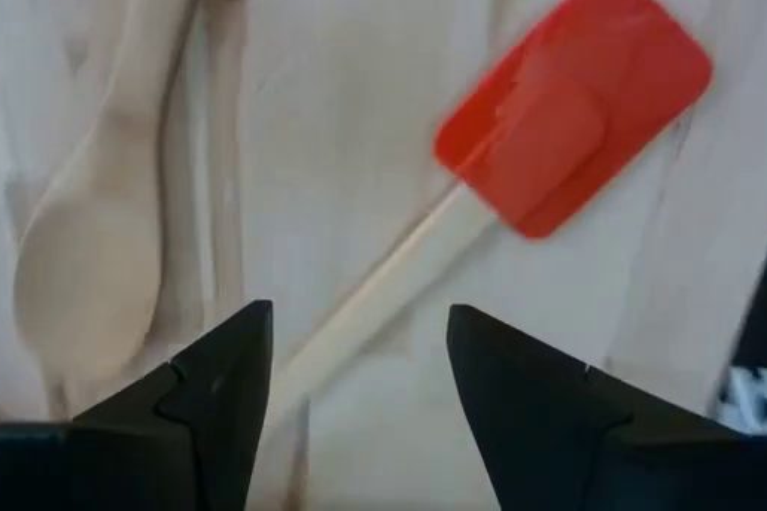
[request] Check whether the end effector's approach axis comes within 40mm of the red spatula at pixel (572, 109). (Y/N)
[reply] N
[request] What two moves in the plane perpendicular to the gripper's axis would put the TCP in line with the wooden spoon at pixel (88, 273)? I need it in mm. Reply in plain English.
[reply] To line the gripper up with the wooden spoon at pixel (88, 273) in its own frame, it should move 111mm left and 29mm down.
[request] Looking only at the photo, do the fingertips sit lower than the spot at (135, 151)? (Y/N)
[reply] Y.
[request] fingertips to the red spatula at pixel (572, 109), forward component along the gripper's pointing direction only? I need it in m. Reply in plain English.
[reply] Depth-wise, along the approach, the red spatula at pixel (572, 109) lies in front of the fingers by 0.081m.
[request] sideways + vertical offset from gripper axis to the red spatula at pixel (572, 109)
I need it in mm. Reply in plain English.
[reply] The in-plane displacement from the gripper axis to the red spatula at pixel (572, 109) amounts to 82mm right and 43mm up.
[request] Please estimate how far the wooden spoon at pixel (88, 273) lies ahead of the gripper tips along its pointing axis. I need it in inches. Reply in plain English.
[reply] Along the gripper's pointing direction, the wooden spoon at pixel (88, 273) lies ahead of the fingertips by 3.9in.
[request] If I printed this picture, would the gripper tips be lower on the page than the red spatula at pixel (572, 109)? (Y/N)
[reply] Y.
